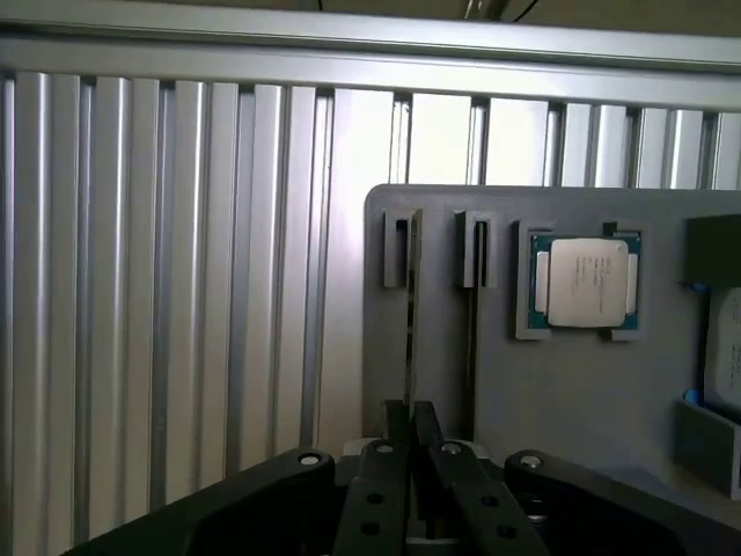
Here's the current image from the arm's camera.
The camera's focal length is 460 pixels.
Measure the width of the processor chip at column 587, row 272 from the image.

3.8 cm

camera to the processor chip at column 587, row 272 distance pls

21.3 cm

